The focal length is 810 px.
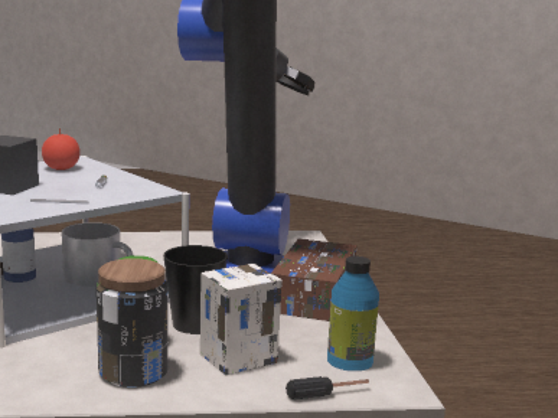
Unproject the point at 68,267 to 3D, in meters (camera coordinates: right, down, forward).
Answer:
(-0.325, 0.090, 1.216)

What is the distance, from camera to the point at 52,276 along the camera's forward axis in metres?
1.248

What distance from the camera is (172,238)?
1.496 metres

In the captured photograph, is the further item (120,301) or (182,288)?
(182,288)

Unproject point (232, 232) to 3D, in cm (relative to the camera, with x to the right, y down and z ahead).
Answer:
(-7.1, 3.7, 124.0)

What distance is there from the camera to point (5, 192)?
1126 millimetres

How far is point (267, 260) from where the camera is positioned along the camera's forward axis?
50.04 inches

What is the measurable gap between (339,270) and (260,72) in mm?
306

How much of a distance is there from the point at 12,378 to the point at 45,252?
0.439 m

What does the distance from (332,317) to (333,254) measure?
252mm

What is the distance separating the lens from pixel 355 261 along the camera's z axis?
998 mm

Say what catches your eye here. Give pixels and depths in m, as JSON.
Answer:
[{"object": "cup", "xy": [189, 281], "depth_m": 1.061}, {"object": "box", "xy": [7, 165], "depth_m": 1.112}, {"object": "bottle", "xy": [19, 255], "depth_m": 1.203}]

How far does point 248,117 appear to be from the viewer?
116.1 cm

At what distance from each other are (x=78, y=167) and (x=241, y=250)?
0.304 meters

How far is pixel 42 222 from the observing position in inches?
40.30

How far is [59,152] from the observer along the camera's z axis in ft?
4.104
